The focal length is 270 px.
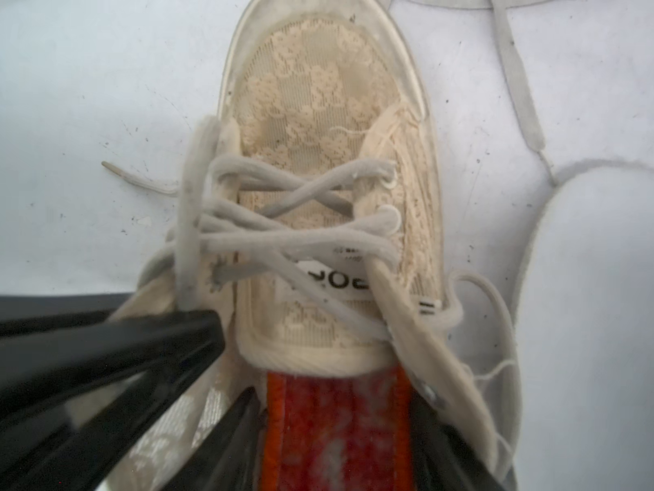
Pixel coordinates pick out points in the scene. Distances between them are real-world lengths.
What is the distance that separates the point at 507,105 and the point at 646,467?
0.149 m

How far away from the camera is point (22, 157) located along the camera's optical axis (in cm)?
18.6

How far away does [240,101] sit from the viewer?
4.46 inches

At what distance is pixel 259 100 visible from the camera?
0.373 feet

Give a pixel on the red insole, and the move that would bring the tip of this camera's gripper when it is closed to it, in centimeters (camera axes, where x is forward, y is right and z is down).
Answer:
(335, 434), offset (-0.1, -0.1, 1.0)

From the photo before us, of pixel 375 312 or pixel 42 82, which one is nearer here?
pixel 375 312

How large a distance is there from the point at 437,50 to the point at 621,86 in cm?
9.1

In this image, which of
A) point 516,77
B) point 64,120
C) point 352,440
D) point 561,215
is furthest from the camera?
point 64,120

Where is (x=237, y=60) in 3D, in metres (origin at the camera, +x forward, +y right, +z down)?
(0.116, -0.037, -0.072)

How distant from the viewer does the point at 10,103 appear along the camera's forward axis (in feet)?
0.640

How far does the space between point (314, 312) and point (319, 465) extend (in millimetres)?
49

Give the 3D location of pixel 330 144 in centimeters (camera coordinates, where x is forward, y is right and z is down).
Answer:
(11.3, 0.2, -3.9)

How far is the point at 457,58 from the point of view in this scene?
0.145 metres

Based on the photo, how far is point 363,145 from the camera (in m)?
0.097

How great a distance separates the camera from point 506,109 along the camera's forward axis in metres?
0.137

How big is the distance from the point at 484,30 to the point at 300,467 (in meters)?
0.207

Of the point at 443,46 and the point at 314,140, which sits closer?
the point at 314,140

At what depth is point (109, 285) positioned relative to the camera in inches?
6.37
